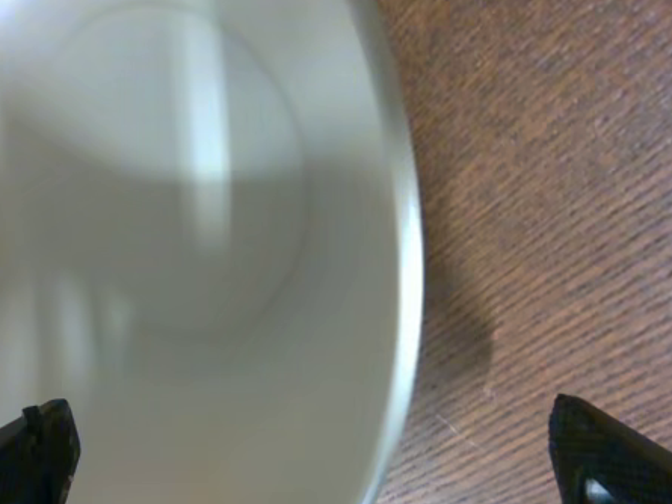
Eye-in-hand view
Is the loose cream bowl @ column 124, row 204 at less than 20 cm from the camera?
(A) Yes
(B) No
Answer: (A) Yes
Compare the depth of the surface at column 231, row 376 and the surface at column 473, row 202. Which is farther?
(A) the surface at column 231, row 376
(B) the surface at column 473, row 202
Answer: (A) the surface at column 231, row 376
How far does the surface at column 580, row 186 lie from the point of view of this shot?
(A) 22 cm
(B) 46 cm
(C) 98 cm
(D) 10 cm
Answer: (D) 10 cm
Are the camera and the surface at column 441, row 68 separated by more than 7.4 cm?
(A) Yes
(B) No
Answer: (A) Yes
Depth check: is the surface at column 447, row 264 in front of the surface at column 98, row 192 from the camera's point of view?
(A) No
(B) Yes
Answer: (B) Yes
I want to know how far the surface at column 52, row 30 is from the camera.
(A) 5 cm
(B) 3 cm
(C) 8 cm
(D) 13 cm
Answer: (D) 13 cm
